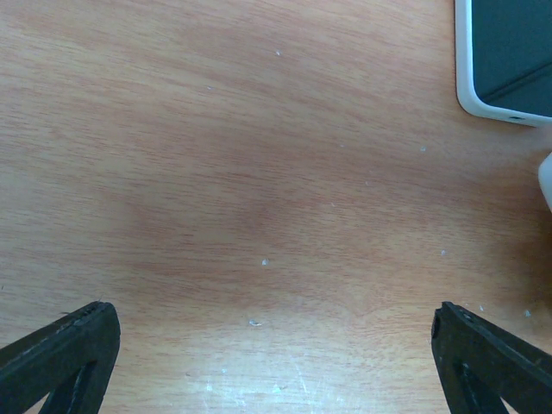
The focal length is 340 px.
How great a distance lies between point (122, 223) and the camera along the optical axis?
15.2 centimetres

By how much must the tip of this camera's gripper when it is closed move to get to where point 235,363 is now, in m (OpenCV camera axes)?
(-0.018, 0.040, 0.061)

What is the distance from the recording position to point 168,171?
0.160 meters

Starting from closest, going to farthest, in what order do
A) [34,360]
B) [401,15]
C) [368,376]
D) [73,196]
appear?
[34,360]
[73,196]
[368,376]
[401,15]

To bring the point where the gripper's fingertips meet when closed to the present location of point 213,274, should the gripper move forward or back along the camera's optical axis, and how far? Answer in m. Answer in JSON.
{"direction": "forward", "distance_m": 0.064}

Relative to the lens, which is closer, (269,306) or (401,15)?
(269,306)

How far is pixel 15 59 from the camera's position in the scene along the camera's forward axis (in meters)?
0.149

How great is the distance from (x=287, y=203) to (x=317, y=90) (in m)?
0.065

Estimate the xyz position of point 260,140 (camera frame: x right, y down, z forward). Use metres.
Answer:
(-0.007, -0.033, 0.173)

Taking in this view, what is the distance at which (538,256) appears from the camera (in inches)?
8.25

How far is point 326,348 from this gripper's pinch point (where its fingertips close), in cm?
8.7

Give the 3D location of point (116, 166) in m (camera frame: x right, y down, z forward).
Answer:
(-0.072, -0.018, 0.154)

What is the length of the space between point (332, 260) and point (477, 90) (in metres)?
0.134

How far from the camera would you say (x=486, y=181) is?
0.206 meters

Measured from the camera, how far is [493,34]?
0.679ft

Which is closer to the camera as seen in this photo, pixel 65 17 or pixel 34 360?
pixel 34 360

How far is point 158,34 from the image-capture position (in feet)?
0.545

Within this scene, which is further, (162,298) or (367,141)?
(367,141)

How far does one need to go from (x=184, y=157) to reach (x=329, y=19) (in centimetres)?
11.6

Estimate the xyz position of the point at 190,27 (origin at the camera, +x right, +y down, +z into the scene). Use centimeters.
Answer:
(-4.2, -9.0, 17.1)

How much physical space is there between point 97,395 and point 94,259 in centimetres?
7.5

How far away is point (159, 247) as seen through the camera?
155mm

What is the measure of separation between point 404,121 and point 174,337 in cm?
16.9

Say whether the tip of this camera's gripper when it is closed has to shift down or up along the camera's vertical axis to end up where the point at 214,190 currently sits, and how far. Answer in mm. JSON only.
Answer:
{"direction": "up", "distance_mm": 41}

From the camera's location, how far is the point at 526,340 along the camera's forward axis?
20.0cm

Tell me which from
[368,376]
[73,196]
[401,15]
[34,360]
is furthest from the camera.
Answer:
[401,15]

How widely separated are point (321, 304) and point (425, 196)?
87 millimetres
